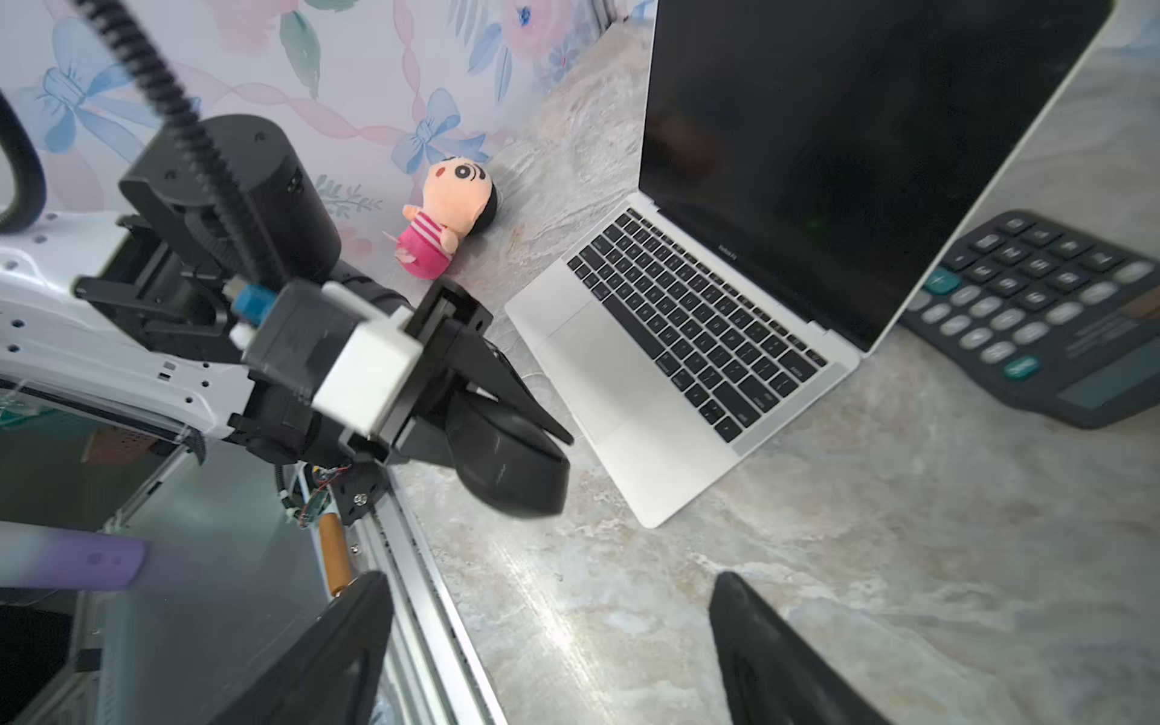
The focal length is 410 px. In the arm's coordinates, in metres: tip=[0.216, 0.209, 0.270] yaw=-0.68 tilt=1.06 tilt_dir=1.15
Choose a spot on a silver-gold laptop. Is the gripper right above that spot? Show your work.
Silver-gold laptop: pixel (835, 119)
Going straight down, the gripper lands at: (699, 615)
Error right in the image: about 0.150 m
Error up in the image: about 0.268 m
Image right, in the arm's axes = (cos(yaw), sin(yaw)) = (cos(-0.68), sin(-0.68)) = (0.778, -0.629)
Image up, in the arm's axes = (-sin(yaw), cos(yaw)) = (0.629, 0.778)
Move = error right * image right + error up * image up = 0.150 * (0.778, -0.629) + 0.268 * (0.629, 0.778) = (0.285, 0.114) m
New position = tip + move = (0.216, 0.209) + (0.285, 0.114) = (0.501, 0.323) m
Length of the move = sqrt(0.285^2 + 0.114^2) = 0.307 m
Lined up (within 0.02 m)? 0.307 >= 0.02, so no
